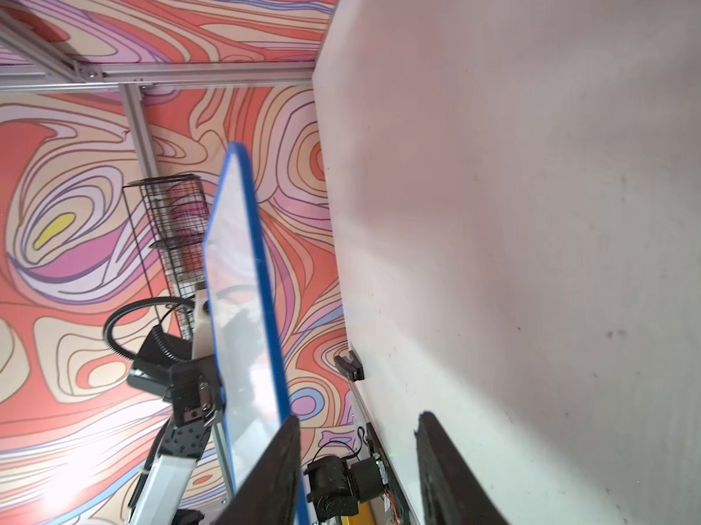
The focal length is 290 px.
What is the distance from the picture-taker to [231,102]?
26.89 inches

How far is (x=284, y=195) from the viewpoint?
0.745m

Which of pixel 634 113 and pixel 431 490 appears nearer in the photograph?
pixel 431 490

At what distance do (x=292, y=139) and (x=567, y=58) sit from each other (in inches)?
26.43

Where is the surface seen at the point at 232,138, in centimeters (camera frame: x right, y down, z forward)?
(-27.2, -26.9, 69.5)

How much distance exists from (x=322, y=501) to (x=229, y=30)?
796mm

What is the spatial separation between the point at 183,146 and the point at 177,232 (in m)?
0.182

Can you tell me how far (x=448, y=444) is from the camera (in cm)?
7.7

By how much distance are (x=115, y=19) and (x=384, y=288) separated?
57.4 cm

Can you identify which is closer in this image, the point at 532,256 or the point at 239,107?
the point at 532,256

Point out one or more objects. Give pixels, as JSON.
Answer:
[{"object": "board", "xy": [238, 295]}]

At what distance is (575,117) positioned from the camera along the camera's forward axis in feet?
0.425

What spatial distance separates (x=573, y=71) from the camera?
128 mm

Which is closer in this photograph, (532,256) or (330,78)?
(532,256)

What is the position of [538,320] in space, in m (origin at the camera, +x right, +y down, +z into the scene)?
(0.110, 0.032, 0.168)

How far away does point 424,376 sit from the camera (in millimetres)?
340

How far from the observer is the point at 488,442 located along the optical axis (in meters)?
0.237

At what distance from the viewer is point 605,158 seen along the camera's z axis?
0.395 ft
